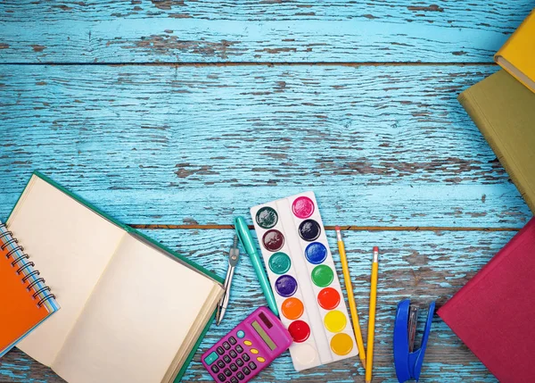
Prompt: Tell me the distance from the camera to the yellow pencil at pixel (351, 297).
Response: About 69.2 cm.

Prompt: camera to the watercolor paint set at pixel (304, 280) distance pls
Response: About 69.4 cm.

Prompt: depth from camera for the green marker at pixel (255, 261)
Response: About 69.2 cm.

